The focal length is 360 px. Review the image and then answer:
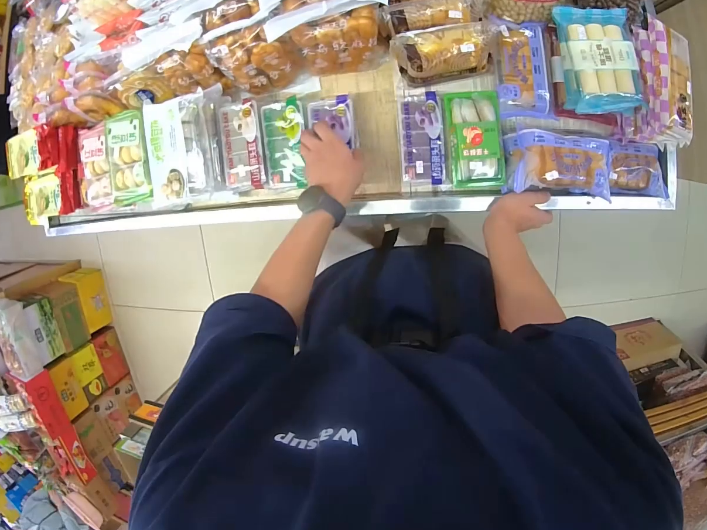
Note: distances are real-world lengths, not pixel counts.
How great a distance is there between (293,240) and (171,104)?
35.1 centimetres

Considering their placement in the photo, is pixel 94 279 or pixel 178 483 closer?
pixel 178 483

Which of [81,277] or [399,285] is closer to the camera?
[399,285]

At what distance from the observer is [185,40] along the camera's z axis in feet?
1.523

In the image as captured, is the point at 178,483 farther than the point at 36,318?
No

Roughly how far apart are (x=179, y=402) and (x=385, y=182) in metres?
0.508

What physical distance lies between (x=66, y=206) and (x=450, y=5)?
92.1 centimetres

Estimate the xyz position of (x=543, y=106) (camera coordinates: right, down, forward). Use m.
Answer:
(0.331, -0.263, 0.508)

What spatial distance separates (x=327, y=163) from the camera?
0.504 m

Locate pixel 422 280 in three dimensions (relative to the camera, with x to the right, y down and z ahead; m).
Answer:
(0.091, 0.021, 0.470)

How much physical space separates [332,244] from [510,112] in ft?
1.409

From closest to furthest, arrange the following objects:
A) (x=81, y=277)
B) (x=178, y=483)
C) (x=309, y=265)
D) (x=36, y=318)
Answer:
(x=178, y=483), (x=309, y=265), (x=36, y=318), (x=81, y=277)

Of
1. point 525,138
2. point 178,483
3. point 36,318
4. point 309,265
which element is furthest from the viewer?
point 36,318

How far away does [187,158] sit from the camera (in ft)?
1.859

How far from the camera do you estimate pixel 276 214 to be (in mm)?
907

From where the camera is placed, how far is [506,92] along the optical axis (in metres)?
0.511

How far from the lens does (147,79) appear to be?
0.559 m

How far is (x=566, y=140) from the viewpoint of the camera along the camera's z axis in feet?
1.553

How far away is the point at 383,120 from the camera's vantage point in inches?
24.20

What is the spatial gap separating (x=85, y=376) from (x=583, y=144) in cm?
237.7

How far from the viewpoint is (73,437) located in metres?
1.300

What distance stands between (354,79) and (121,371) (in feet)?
7.431

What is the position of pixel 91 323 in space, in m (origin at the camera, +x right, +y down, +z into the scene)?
(-1.517, 0.369, 1.667)
